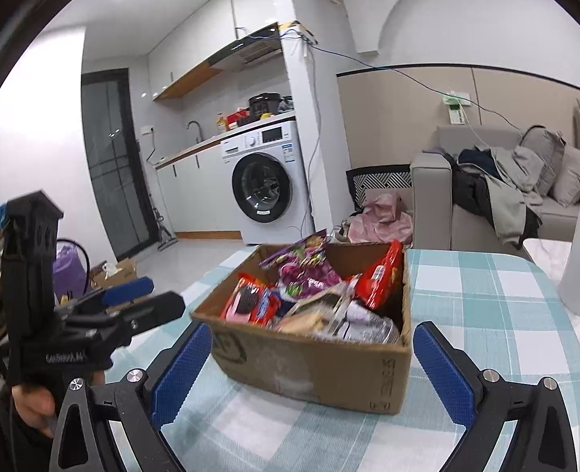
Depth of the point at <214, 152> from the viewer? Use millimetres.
1918 millimetres.
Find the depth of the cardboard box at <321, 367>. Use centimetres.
17.2 centimetres.
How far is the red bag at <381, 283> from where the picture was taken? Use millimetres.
233 millimetres.
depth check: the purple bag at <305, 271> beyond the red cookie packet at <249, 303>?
Yep.
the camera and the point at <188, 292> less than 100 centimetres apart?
Yep.
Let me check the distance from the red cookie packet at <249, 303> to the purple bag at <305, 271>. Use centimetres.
7.8 centimetres.
